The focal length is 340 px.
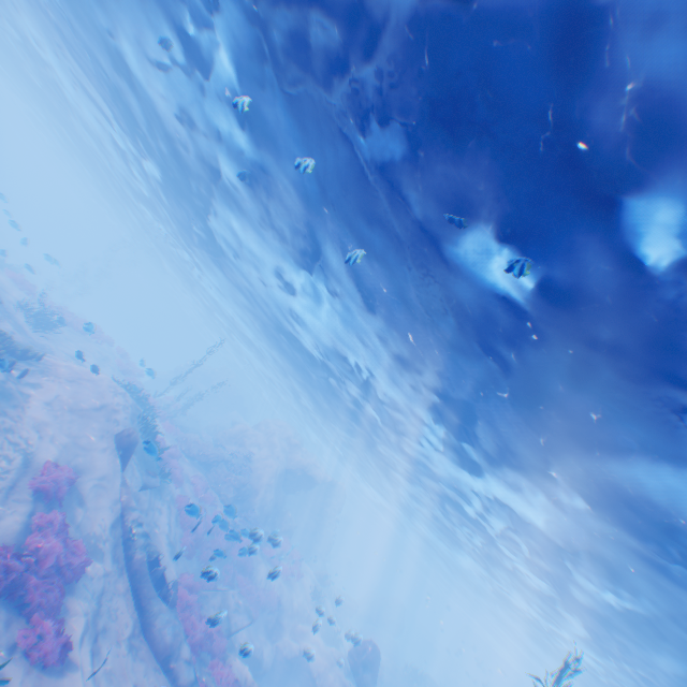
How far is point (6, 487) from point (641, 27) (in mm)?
16477

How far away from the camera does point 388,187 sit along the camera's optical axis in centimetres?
877

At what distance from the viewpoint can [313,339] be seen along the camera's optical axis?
70.7ft

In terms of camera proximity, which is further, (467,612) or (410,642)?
(467,612)

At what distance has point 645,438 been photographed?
26.6 feet

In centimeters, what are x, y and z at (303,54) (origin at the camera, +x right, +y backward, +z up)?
(-93, -797, 671)

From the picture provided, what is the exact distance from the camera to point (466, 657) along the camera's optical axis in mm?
51594

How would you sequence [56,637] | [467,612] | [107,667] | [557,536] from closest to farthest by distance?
[56,637]
[107,667]
[557,536]
[467,612]

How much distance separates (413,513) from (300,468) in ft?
43.2

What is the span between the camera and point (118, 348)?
32719 mm

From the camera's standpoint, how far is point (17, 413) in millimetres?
11992

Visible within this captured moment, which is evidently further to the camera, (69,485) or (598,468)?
(69,485)

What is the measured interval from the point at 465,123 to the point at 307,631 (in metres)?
29.2

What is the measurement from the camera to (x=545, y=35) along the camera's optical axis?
4809 millimetres

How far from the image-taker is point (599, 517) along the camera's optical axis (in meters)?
11.7

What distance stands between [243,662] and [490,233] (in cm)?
1814

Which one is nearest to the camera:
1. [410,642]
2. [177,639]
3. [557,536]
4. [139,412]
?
[177,639]

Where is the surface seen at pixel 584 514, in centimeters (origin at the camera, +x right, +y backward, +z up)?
(856, -1220, -608)

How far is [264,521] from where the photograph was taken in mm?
27531

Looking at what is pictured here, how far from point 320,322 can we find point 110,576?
13.2 m

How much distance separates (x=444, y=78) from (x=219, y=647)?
19438mm

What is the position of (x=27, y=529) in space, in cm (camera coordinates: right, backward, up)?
(-881, -958, -519)
